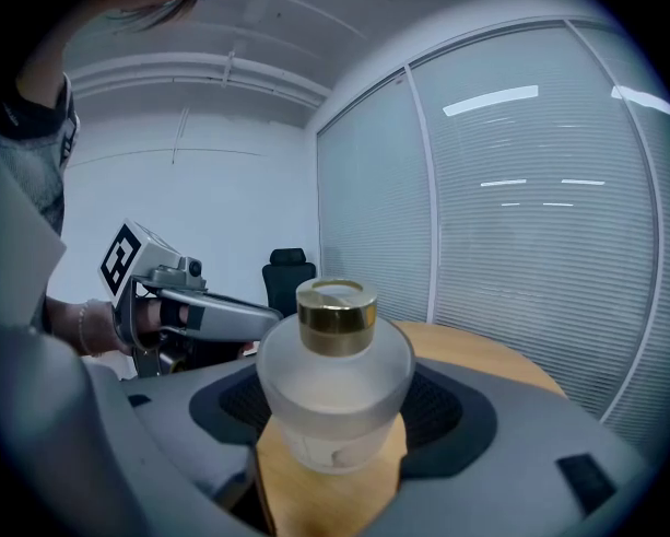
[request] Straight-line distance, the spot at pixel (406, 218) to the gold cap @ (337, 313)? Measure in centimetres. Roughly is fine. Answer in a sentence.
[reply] The distance from the spot at pixel (406, 218) to the gold cap @ (337, 313) is 99 cm.
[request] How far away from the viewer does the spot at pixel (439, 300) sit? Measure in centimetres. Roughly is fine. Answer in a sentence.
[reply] In camera coordinates, the spot at pixel (439, 300) has a depth of 78 cm.
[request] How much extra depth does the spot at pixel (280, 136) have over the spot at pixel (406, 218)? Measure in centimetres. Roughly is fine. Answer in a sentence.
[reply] Behind the spot at pixel (406, 218), at a greater camera distance, sits the spot at pixel (280, 136), by 60 cm.
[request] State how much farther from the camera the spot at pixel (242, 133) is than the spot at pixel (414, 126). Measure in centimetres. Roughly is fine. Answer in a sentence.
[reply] Seen from the camera, the spot at pixel (242, 133) lies further off than the spot at pixel (414, 126) by about 55 cm.
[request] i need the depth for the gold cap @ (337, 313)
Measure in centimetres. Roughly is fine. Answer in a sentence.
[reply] The camera depth at the gold cap @ (337, 313) is 5 cm.
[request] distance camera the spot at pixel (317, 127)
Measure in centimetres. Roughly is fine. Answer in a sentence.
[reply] The z-distance from the camera to the spot at pixel (317, 127) is 143 cm.
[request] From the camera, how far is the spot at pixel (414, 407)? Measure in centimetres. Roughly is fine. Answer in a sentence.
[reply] Along the camera's viewing axis, the spot at pixel (414, 407) is 6 cm out.
